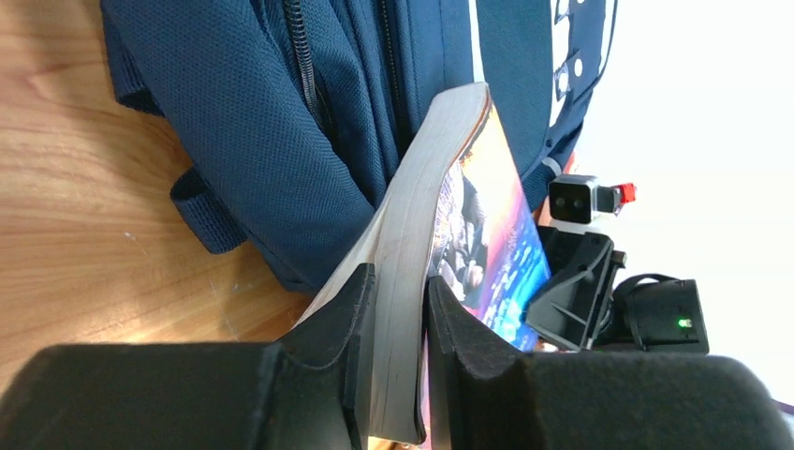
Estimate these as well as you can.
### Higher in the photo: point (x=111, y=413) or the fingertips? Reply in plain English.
The fingertips are higher in the photo.

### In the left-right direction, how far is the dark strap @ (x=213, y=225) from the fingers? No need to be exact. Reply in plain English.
Just about 0.06 m left.

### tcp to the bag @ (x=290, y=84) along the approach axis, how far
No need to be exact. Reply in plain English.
Roughly 0.02 m.

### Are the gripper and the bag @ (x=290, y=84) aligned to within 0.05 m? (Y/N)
N.

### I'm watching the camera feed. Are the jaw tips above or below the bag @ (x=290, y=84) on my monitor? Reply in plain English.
In the image, the jaw tips are below the bag @ (x=290, y=84).

